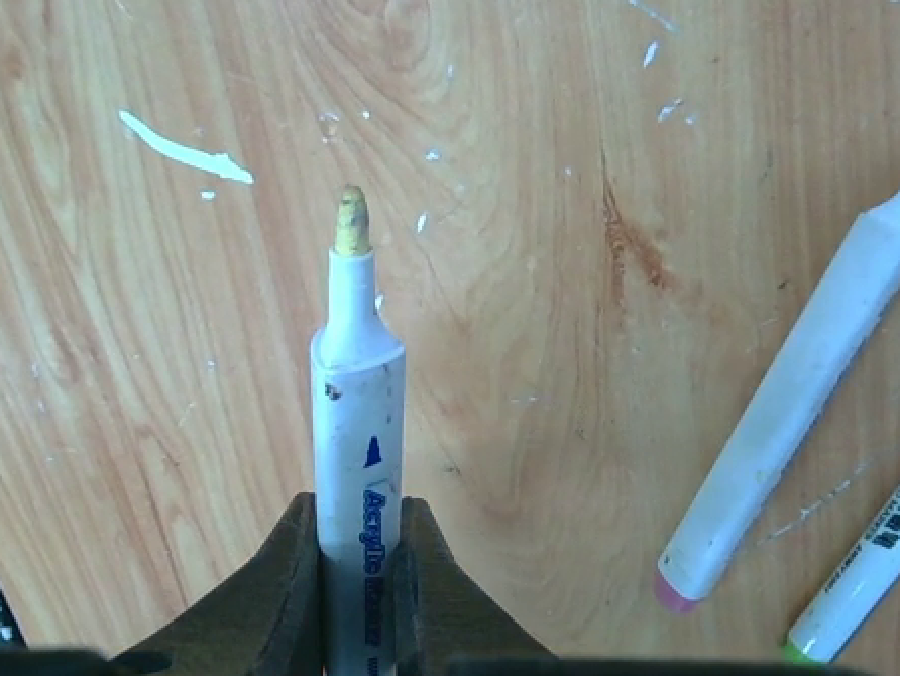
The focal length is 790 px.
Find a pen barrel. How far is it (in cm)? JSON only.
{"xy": [358, 398], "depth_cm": 10.2}
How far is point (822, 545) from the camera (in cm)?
17.4
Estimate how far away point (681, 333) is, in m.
0.163
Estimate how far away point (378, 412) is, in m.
0.104
